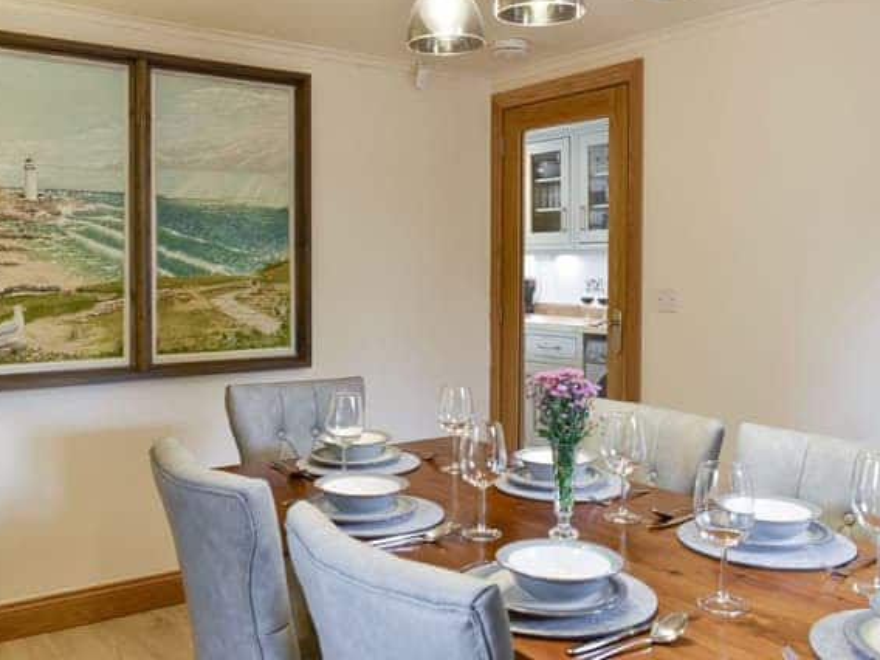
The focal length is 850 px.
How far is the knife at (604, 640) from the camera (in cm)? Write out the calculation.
Edge pixels: (568, 655), (651, 625)
Real size parallel to the image plane ≈ 12.8 cm
Size in pixels = √((651 - 568)² + (655 - 625)²) = 88 px
Depth = focal length × real size / size in pixels = 850 × 12.8 / 88 = 123.6 cm
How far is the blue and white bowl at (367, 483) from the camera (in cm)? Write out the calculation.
Edge pixels: (314, 483), (407, 486)
Real size parallel to the image plane ≈ 21.6 cm
Size in pixels = √((407 - 314)² + (486 - 483)²) = 93 px
Depth = focal length × real size / size in pixels = 850 × 21.6 / 93 = 197.4 cm
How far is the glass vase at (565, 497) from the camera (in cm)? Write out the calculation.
Edge pixels: (564, 443), (563, 539)
Real size parallel to the image plane ≈ 19.3 cm
Size in pixels = √((564 - 563)² + (539 - 443)²) = 96 px
Depth = focal length × real size / size in pixels = 850 × 19.3 / 96 = 170.9 cm
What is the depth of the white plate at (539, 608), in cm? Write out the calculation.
Edge pixels: (464, 571), (627, 591)
Real size parallel to the image plane ≈ 25.7 cm
Size in pixels = √((627 - 464)² + (591 - 571)²) = 164 px
Depth = focal length × real size / size in pixels = 850 × 25.7 / 164 = 133.2 cm
